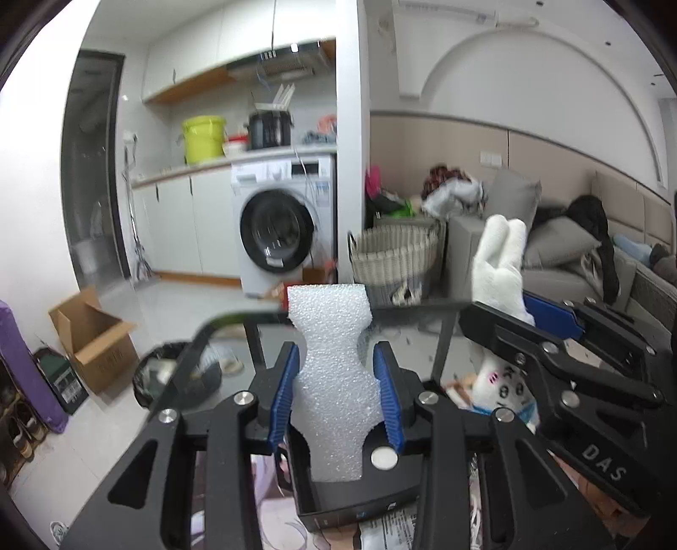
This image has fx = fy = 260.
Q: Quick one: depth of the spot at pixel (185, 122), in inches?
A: The depth is 52.2 in.
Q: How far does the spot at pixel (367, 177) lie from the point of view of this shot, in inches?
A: I'd estimate 57.9 in.
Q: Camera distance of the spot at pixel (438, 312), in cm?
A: About 58.8 cm.
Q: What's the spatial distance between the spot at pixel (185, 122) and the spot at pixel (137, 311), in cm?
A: Somewhere around 135.9 cm.
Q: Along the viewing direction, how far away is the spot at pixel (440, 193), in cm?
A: Close to 144.8 cm.
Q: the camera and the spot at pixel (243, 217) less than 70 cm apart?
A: No
